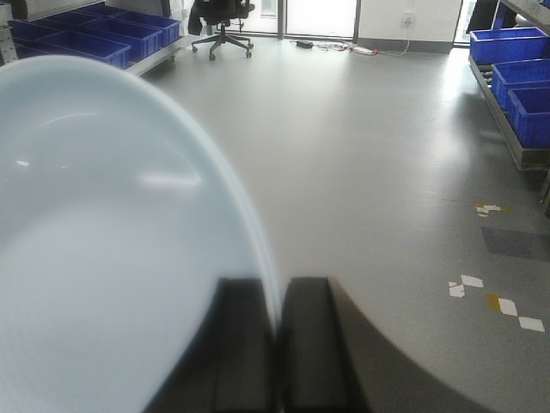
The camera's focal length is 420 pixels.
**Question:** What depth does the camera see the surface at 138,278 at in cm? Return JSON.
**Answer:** {"estimate_cm": 17.4}

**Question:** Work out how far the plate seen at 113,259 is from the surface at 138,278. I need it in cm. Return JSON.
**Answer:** {"estimate_cm": 1.3}

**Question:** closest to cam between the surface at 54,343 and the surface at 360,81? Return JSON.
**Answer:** {"estimate": "surface at 54,343"}

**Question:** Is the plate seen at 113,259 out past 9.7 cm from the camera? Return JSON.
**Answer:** {"estimate": true}

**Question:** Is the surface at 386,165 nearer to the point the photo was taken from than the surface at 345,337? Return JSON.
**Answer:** {"estimate": false}

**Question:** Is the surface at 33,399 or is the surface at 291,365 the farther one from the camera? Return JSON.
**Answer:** {"estimate": "surface at 33,399"}

